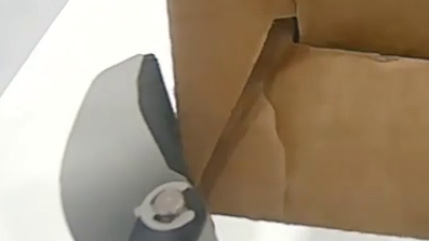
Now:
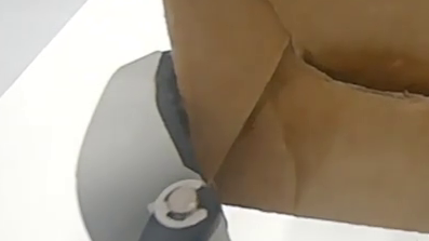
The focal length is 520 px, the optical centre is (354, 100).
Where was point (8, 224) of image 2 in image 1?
out of view
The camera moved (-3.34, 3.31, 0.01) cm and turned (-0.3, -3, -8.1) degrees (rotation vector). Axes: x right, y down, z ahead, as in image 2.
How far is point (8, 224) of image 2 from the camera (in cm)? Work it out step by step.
Same point in image 1: out of view, so can't triangulate
Depth by eye ≈ 32.2 cm
